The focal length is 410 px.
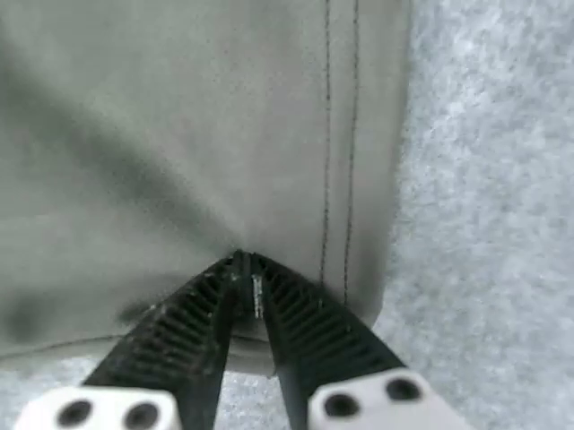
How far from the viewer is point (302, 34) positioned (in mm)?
116

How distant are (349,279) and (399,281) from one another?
1.9cm

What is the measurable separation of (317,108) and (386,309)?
3.06 inches

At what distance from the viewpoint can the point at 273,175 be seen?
12.7 centimetres

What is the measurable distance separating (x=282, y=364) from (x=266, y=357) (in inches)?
1.96

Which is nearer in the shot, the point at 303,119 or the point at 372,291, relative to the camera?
the point at 303,119

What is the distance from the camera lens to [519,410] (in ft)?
0.568

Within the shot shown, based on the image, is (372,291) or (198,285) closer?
(198,285)

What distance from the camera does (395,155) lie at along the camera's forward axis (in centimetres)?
13.0

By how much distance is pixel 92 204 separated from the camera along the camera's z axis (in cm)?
12.6

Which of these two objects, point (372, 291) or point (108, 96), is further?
point (372, 291)

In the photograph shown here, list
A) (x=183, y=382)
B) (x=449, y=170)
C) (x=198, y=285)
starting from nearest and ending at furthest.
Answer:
(x=183, y=382)
(x=198, y=285)
(x=449, y=170)

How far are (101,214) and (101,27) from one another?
0.054 meters

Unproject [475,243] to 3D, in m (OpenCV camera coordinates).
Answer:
(0.068, 0.012, 0.143)

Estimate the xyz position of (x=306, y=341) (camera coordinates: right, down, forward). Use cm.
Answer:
(0.6, 3.1, 9.4)

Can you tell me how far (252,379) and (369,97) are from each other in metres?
0.111

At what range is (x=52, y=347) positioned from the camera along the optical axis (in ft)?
0.455

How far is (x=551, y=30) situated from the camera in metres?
0.122

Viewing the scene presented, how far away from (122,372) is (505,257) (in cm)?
13.0

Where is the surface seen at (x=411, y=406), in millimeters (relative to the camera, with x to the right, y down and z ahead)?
(23, 36, 74)

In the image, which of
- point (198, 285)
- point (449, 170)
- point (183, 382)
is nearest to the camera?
point (183, 382)

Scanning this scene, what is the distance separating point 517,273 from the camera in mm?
149

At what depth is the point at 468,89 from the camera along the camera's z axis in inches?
4.95
